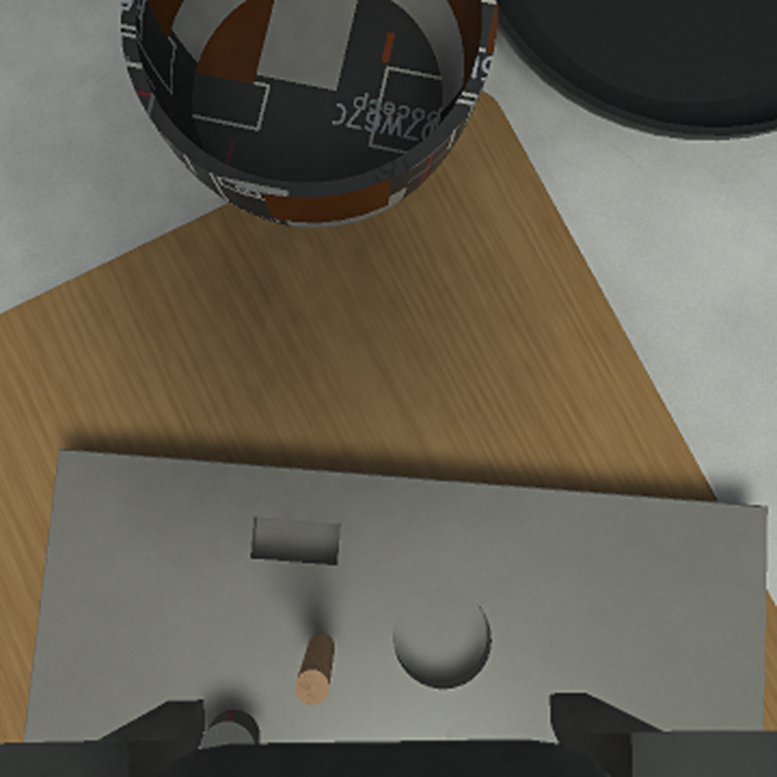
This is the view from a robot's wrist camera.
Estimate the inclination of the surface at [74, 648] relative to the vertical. 90°
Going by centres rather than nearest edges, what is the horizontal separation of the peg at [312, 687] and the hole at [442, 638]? 3 cm
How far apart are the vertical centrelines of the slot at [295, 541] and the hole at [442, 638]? 5 cm
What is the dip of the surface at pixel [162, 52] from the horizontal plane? 82°
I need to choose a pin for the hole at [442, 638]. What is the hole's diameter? 3 cm
